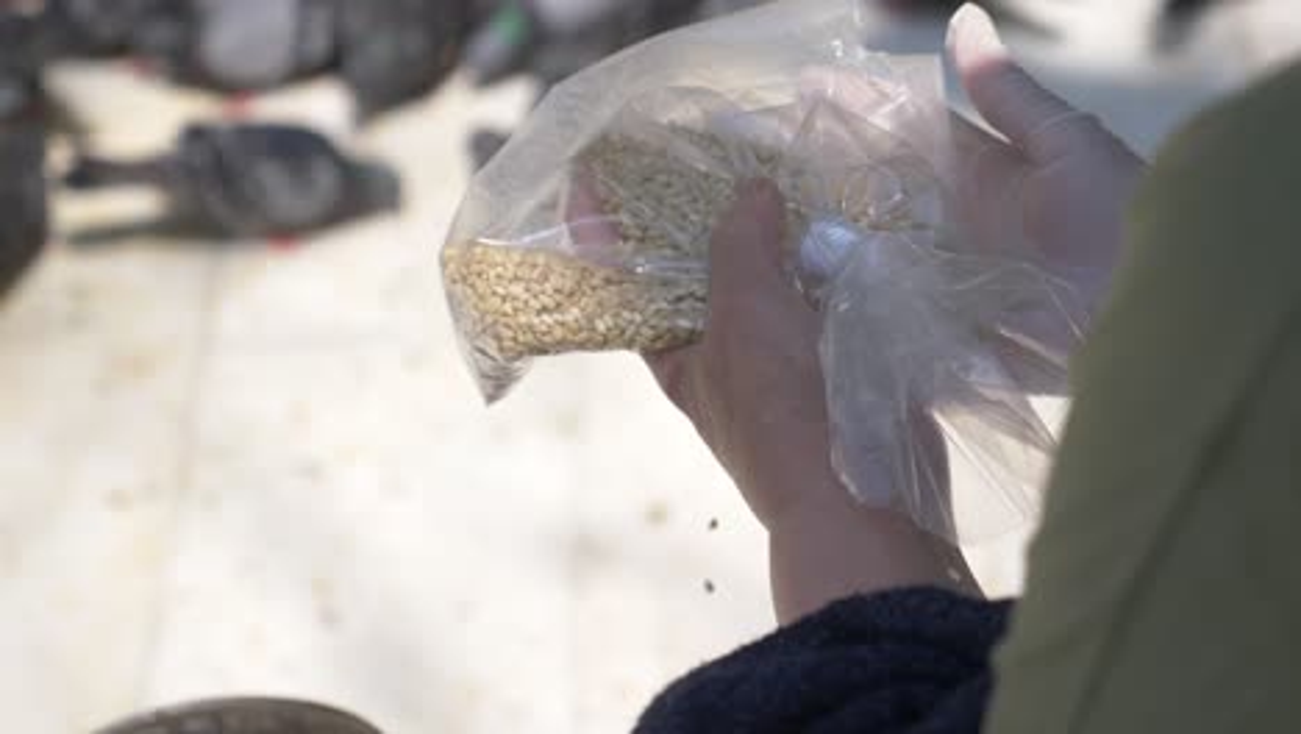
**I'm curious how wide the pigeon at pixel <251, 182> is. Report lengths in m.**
Approx. 0.10 m.

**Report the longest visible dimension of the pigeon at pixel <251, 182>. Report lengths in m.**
Approx. 0.30 m.

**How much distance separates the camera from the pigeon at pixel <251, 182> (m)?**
Approx. 2.22 m.

